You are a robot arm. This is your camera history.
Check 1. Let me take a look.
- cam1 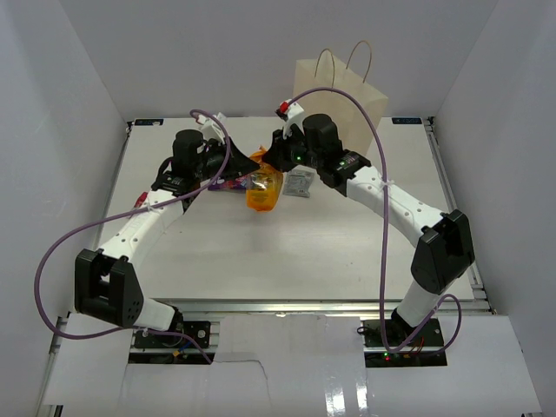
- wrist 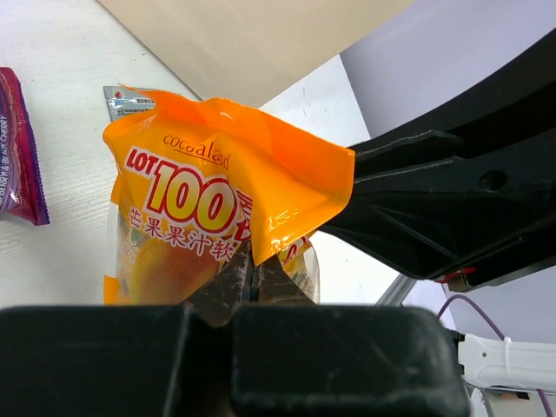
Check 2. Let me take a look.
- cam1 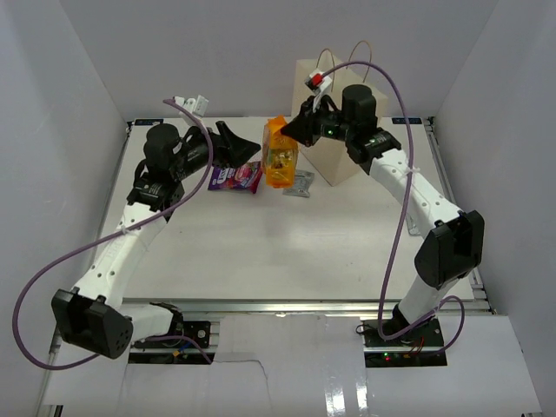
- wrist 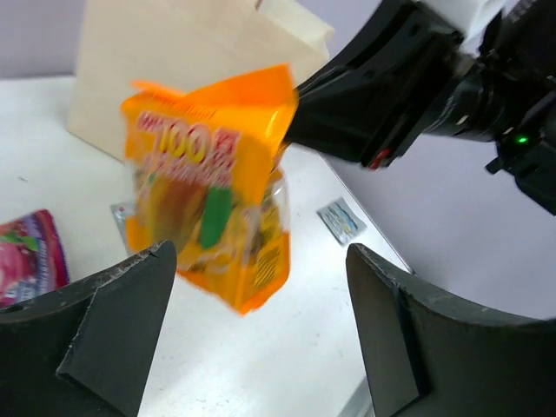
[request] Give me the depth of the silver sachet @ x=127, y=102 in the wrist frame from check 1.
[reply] Somewhere near 368 mm.
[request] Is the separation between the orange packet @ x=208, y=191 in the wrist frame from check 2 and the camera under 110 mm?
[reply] No.
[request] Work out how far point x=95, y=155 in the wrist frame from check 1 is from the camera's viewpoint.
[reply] 341 mm from the camera.
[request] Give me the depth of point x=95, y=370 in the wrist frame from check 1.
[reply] Its depth is about 31 mm.
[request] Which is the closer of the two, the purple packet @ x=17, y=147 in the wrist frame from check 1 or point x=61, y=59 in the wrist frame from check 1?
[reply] The closer one is the purple packet @ x=17, y=147 in the wrist frame from check 1.
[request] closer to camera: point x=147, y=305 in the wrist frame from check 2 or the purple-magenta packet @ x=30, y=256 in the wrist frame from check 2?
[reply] Point x=147, y=305 in the wrist frame from check 2, I think.
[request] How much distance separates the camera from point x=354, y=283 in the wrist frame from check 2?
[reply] That's 135 mm.
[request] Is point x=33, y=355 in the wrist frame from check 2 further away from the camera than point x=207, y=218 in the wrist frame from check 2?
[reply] No.
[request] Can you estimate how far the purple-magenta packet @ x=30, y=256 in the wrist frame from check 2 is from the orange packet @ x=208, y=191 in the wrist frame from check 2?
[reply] Straight line: 288 mm.
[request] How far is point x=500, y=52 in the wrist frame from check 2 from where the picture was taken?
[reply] Maybe 226 mm.
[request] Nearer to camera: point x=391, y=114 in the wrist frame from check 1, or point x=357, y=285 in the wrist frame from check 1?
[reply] Point x=357, y=285 in the wrist frame from check 1, by the look of it.
